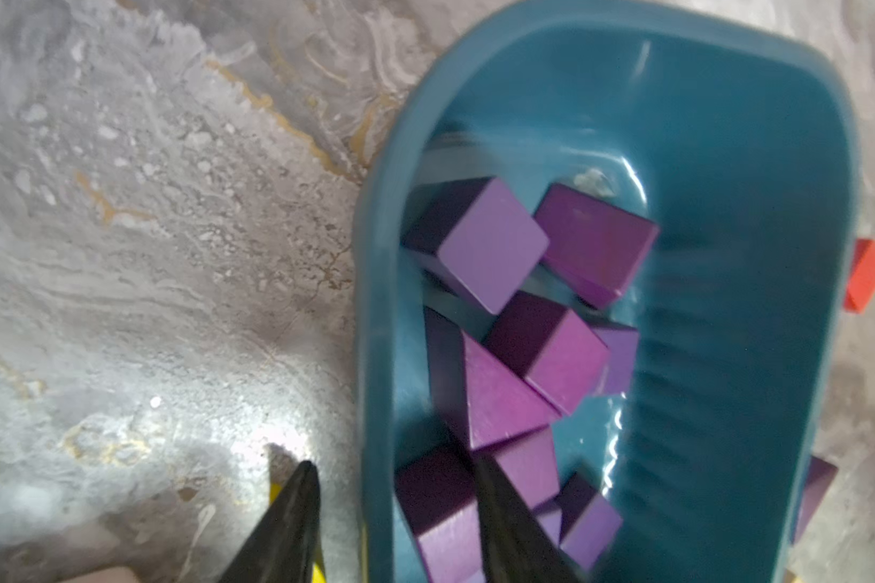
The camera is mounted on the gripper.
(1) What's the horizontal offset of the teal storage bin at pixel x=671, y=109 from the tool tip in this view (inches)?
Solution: 3.5 to the right
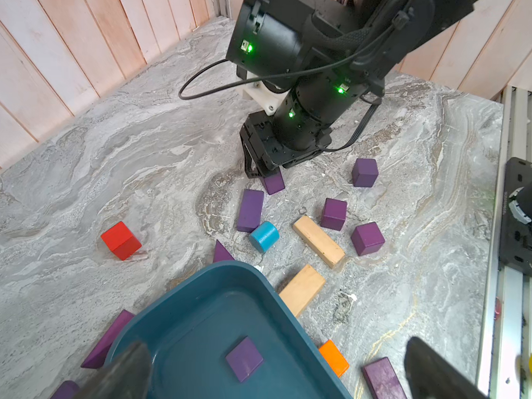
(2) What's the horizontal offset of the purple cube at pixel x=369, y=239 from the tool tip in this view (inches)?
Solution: 4.6 to the right
